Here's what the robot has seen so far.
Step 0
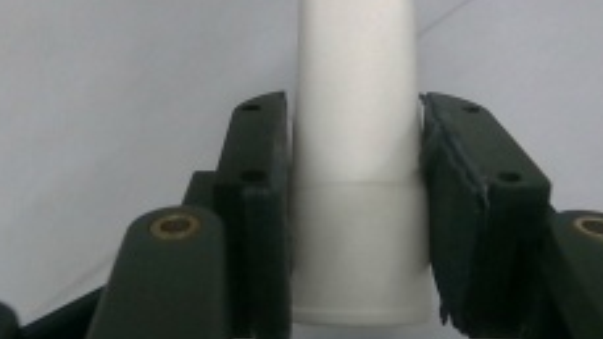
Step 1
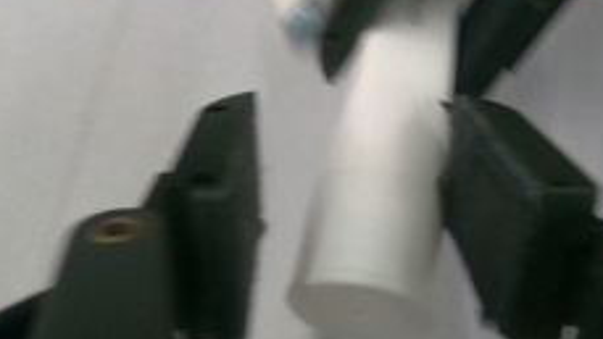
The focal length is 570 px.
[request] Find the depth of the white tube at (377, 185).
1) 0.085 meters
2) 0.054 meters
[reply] 1
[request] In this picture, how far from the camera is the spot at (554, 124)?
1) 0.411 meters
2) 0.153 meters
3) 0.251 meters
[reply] 2
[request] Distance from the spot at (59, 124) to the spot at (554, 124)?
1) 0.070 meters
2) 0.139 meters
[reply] 2
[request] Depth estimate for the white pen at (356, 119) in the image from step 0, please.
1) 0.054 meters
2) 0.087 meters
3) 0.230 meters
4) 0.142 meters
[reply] 2
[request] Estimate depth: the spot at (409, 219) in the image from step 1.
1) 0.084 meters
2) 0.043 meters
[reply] 1
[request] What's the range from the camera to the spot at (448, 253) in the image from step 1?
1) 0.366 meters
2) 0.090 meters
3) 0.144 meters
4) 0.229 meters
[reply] 3
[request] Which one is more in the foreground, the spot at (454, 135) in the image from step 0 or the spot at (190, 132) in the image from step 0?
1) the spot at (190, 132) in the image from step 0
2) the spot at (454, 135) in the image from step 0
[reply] 2
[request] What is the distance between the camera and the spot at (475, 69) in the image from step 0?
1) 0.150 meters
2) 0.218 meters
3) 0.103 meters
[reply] 1
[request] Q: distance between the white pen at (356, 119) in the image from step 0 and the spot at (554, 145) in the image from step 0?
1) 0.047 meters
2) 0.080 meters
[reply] 2
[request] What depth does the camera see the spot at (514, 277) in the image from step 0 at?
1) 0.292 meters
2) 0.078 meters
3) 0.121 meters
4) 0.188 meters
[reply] 2
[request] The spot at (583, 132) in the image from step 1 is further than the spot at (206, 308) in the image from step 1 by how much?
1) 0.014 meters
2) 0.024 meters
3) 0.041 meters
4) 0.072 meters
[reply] 4
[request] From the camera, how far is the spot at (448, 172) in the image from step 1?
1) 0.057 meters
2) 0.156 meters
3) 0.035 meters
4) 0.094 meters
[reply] 4
